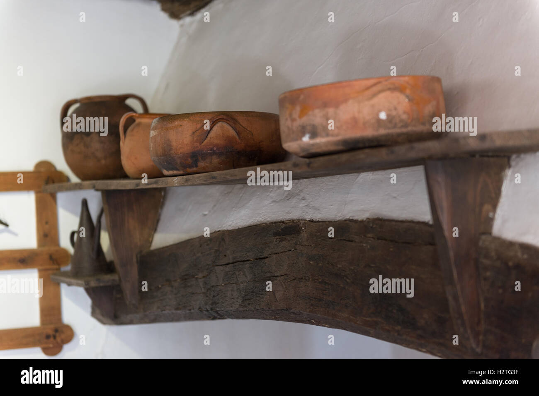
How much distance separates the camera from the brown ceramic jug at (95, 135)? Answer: Somewhere near 2.00 m.
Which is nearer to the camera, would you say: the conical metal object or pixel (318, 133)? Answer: Pixel (318, 133) is in front.
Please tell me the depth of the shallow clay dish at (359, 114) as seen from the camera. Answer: Roughly 1.18 m from the viewpoint.
